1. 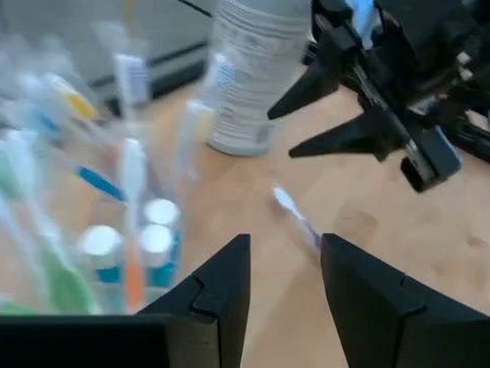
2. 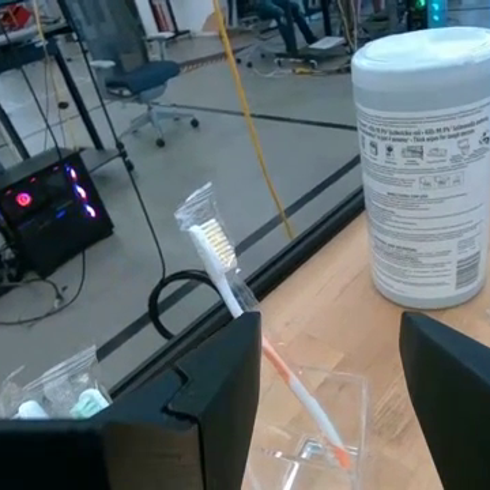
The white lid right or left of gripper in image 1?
Left.
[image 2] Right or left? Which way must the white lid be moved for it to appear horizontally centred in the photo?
Left.
